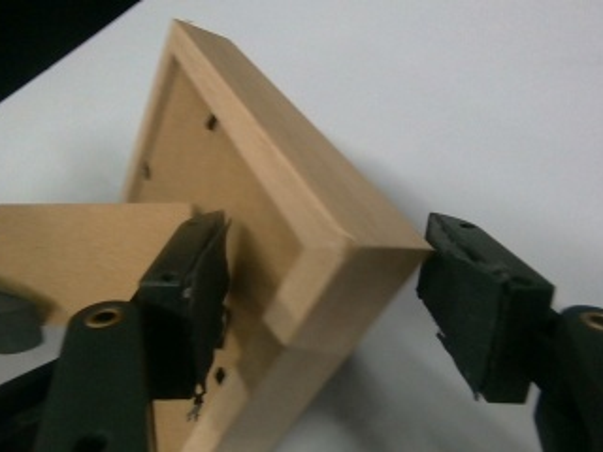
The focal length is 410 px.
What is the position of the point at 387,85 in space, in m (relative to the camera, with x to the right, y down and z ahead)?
(0.049, -0.081, 0.237)

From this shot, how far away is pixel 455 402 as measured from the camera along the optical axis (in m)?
0.138

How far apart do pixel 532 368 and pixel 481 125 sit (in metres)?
0.156

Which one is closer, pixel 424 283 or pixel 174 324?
pixel 174 324

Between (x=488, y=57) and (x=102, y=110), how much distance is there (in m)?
0.280

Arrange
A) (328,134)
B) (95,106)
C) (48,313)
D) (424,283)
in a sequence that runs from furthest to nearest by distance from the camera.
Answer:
(95,106) > (328,134) > (48,313) > (424,283)

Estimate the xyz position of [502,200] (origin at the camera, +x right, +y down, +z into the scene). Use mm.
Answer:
(84, -11, 175)

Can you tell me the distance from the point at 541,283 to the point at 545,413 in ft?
0.068

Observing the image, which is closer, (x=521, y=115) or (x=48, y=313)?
(x=48, y=313)

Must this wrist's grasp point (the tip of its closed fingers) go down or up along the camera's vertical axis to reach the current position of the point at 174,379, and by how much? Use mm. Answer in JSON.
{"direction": "down", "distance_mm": 19}

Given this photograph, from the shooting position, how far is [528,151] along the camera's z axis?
18.5 centimetres

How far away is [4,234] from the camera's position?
4.98 inches

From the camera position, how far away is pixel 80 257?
4.95 inches

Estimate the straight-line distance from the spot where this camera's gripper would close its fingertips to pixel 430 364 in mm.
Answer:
67

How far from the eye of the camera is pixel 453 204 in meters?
0.181

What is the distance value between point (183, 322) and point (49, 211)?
87mm

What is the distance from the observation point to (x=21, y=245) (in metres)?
0.126

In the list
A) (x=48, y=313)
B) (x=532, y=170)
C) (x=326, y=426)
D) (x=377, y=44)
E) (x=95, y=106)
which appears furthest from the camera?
(x=95, y=106)

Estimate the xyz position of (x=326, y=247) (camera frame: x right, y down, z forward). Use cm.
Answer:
(0.5, 0.4, 8.4)

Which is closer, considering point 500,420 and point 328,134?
point 500,420

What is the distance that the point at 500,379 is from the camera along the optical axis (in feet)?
0.240

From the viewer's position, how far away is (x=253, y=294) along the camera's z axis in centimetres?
11.1

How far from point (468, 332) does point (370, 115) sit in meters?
0.170

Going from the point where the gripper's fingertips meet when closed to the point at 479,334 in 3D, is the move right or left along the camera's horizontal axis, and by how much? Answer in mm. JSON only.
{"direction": "right", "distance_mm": 28}

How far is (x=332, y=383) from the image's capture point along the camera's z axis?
0.500 ft

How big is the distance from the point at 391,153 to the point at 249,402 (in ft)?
0.478

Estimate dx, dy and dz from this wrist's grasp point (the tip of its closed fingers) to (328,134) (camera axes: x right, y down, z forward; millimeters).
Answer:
(11, -59, 117)
